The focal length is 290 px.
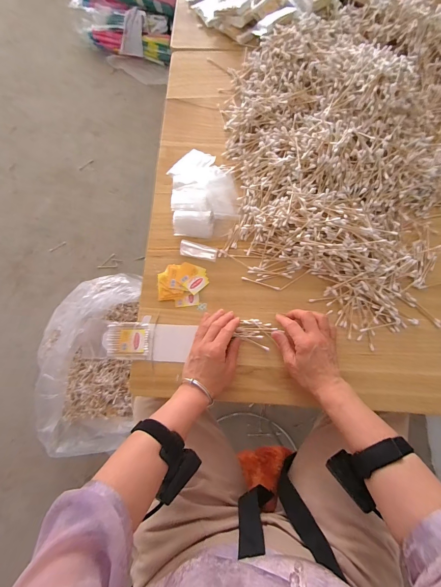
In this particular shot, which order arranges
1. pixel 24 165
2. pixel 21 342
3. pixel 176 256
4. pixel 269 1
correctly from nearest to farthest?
pixel 176 256, pixel 269 1, pixel 21 342, pixel 24 165

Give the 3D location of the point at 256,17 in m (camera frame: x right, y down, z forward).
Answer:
(0.077, -0.584, 0.604)

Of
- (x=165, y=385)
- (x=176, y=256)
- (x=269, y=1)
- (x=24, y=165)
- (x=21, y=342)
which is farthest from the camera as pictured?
(x=24, y=165)

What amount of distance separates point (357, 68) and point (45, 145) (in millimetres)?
1305

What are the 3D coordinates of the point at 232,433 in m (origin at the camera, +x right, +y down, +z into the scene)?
(0.036, 0.418, 0.854)

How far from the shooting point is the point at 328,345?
416 mm

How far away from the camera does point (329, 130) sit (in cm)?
49.4

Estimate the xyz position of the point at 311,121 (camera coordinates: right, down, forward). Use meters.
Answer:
(0.166, -0.313, 0.520)

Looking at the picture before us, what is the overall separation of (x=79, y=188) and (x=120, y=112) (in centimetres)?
39.1

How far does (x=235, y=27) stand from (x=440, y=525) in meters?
0.88

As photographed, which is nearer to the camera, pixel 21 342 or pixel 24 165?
pixel 21 342

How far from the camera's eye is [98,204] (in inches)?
44.08

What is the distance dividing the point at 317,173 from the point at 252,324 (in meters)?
0.28

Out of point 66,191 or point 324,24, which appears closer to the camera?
point 324,24

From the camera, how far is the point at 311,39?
55.2 cm

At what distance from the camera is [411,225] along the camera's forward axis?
0.49 meters

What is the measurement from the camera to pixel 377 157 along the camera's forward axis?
1.593 ft

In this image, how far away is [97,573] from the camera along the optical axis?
249 mm

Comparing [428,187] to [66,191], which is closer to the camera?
[428,187]

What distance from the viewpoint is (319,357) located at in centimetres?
40.1

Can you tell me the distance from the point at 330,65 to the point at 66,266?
1.02m

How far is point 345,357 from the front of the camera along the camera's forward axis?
446 mm

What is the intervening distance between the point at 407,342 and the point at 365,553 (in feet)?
0.94
